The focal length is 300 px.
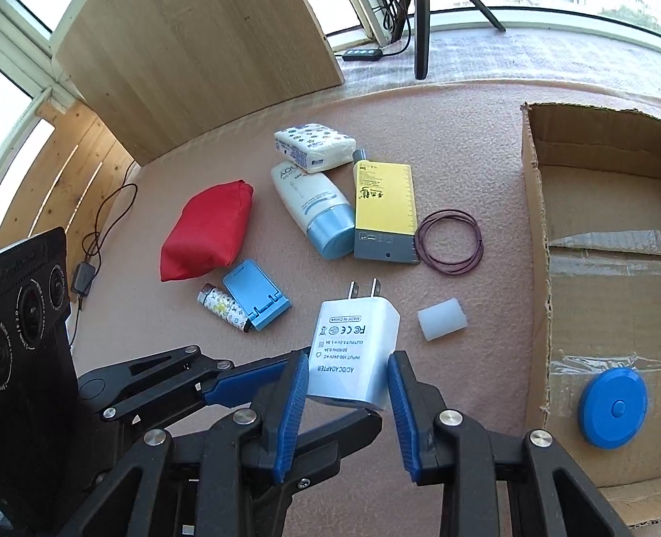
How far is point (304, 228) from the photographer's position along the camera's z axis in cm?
24.0

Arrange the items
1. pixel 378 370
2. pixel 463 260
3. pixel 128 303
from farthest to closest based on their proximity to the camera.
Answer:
pixel 128 303
pixel 463 260
pixel 378 370

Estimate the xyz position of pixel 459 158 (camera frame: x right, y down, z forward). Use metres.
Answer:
(0.109, -0.095, 0.231)

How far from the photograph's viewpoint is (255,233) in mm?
299

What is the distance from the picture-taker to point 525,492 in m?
0.05

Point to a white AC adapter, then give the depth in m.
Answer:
(353, 358), 0.113 m

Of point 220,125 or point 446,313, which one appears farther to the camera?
point 220,125

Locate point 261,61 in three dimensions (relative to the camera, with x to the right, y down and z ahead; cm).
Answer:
(-9.9, -28.8, 34.6)

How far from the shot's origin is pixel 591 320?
0.445 feet

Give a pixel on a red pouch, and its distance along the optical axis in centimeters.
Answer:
[207,230], 27.1 centimeters

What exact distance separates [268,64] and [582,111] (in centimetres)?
37.9

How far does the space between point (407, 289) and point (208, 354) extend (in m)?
0.19

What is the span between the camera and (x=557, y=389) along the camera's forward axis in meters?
0.13

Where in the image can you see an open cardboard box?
(537,234)

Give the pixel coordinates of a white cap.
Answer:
(440, 321)

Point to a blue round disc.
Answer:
(613,405)

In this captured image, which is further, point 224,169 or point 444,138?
point 224,169

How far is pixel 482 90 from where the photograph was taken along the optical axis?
0.25 metres

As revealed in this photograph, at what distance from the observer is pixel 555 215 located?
0.17 metres

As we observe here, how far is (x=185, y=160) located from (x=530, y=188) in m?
0.51

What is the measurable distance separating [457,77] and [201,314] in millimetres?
383

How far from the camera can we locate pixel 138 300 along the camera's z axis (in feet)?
1.17
